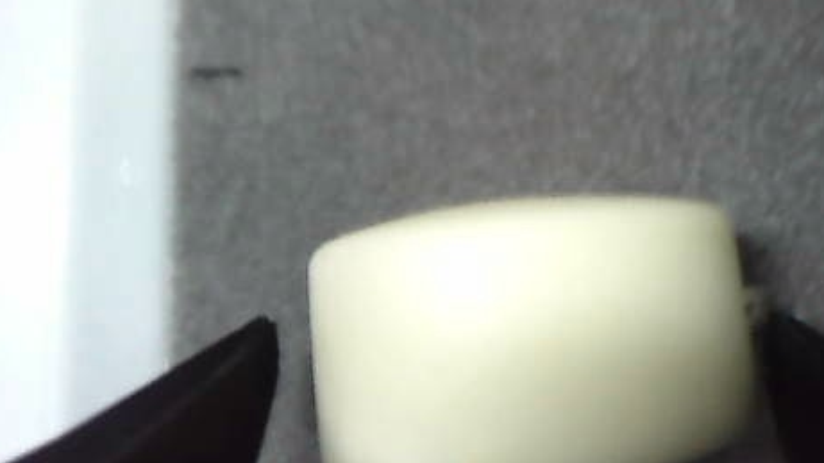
Operator: how far is the smooth bun at (533, 342) away from the gripper tips
Round it.
Robot: 3 cm
